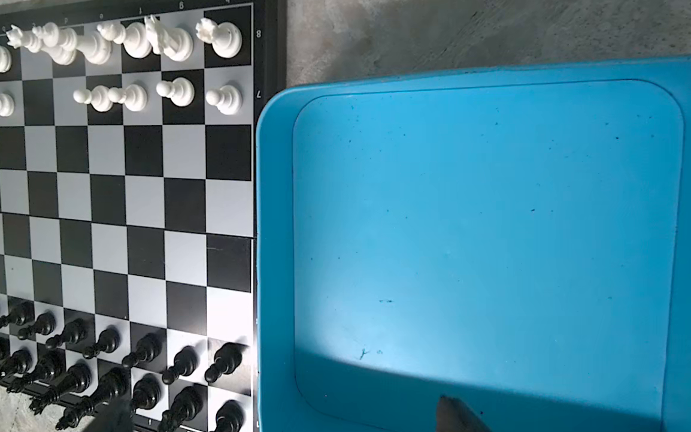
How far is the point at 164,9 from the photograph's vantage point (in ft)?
0.755

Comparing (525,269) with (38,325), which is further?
(38,325)

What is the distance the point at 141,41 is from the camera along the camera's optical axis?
0.228 m

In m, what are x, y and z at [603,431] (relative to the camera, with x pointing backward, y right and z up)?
(-0.229, 0.123, -0.098)

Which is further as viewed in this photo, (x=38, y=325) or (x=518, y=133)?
(x=38, y=325)

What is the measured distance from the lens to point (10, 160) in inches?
10.84

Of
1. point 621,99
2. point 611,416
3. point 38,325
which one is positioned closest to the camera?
point 621,99

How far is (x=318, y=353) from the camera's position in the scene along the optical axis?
25.7 cm

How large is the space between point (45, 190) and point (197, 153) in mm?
137

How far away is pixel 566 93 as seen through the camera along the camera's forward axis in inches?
8.24

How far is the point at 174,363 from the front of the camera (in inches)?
10.13

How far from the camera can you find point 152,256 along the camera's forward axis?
258 mm

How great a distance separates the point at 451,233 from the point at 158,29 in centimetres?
19.1

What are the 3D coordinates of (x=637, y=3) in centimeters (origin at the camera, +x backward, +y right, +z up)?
(-20.1, 12.9, 9.1)

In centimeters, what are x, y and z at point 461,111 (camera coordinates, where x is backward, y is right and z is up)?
(-22.0, 5.8, 5.1)

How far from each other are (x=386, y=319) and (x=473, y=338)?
0.046m

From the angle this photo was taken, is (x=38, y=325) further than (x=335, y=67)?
Yes

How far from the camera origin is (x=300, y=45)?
234 millimetres

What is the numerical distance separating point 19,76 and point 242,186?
0.652ft

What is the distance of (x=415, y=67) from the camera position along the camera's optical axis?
0.732ft

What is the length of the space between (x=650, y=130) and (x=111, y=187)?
0.302 meters

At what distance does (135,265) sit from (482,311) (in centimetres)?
21.8

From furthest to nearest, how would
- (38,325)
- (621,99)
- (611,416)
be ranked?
(38,325)
(611,416)
(621,99)
